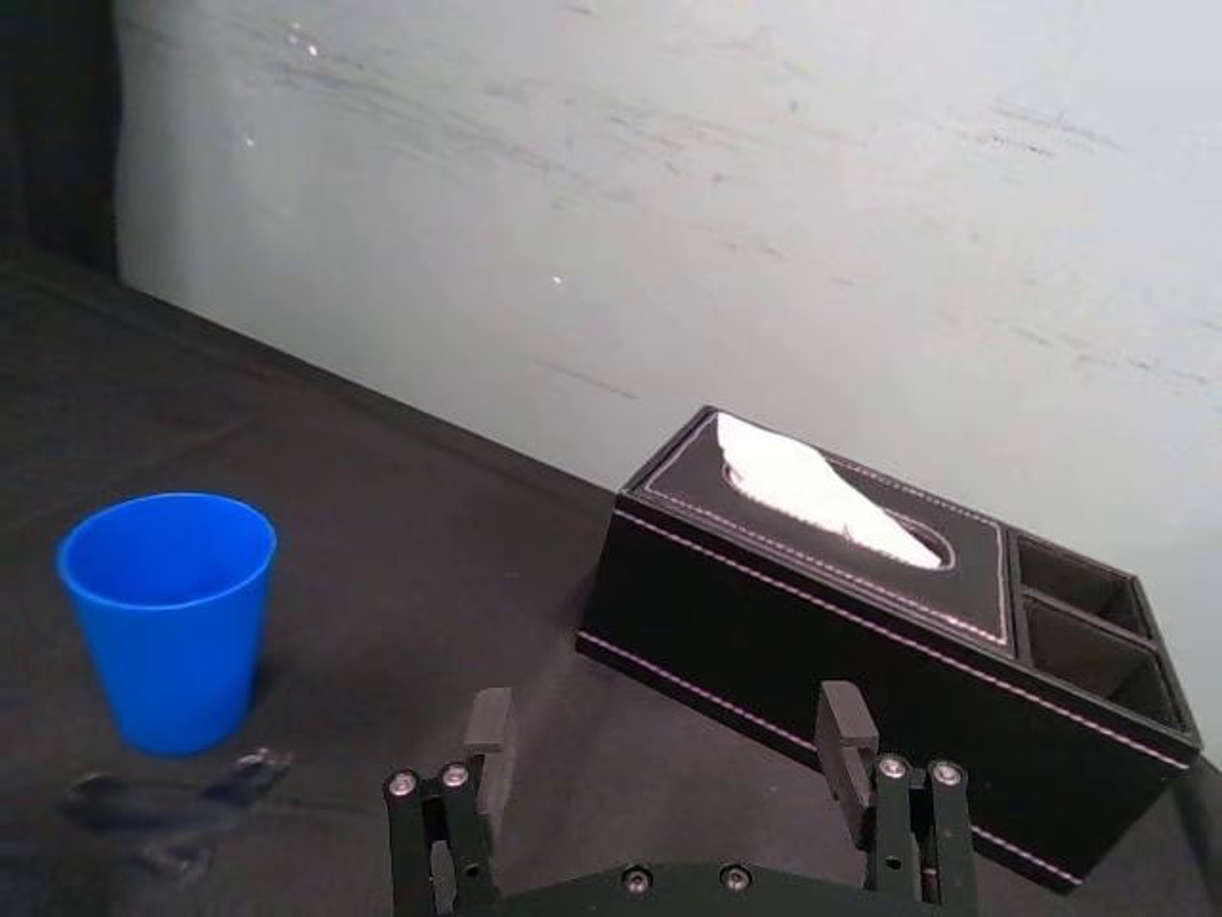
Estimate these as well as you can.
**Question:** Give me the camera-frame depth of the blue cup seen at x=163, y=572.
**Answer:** 28.5 centimeters

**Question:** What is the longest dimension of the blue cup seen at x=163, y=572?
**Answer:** 9.3 centimeters

